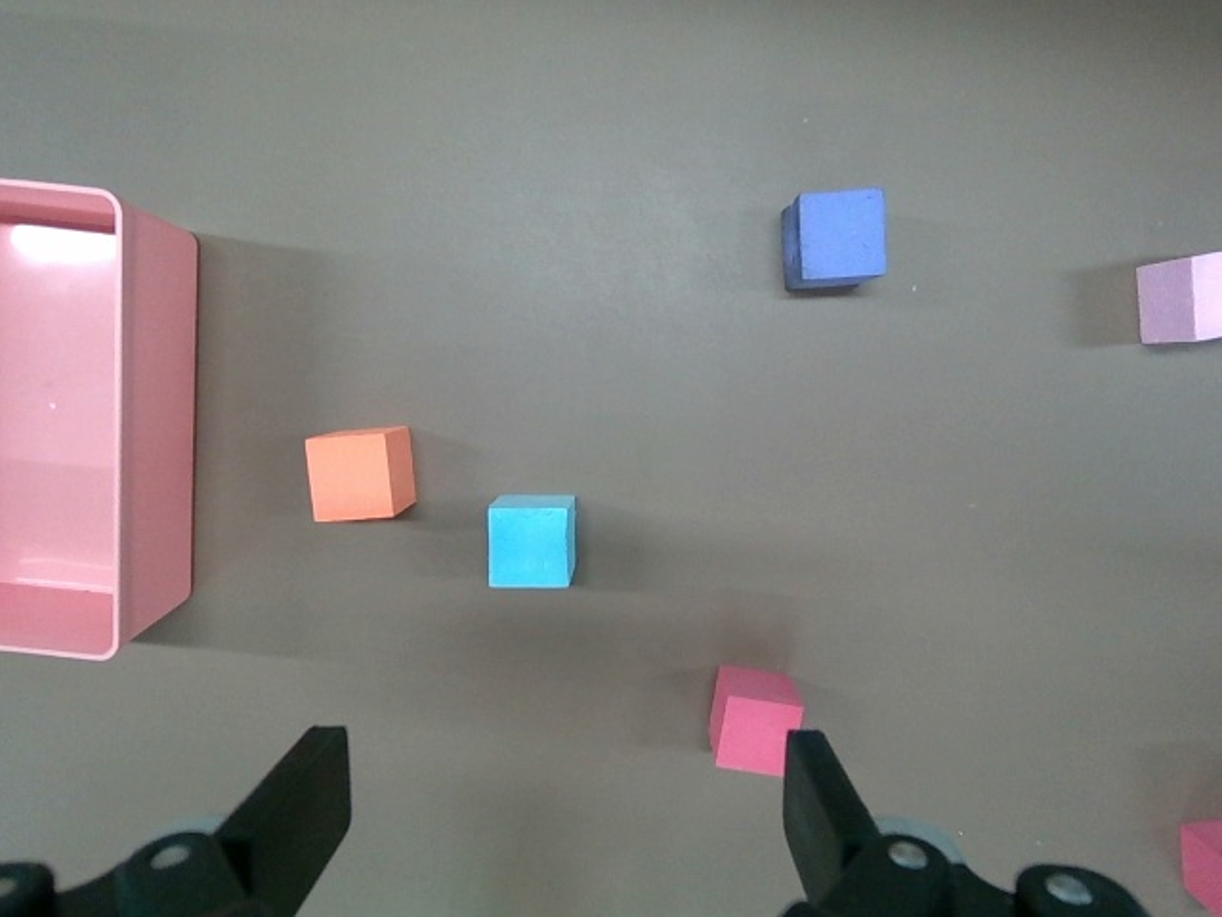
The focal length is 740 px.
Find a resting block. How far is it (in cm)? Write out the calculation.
Location: (757, 705)
Endpoints: (749, 770), (763, 671)
Span in pixels = sqrt((763 - 749)^2 + (770 - 671)^2) = 100 px
Actual span ≈ 7.8 cm
Distance from the camera = focal length * actual span / span in pixels = 740 * 7.8 / 100 = 57.7 cm
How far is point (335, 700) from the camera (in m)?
0.629
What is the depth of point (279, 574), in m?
0.614
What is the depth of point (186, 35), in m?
0.556
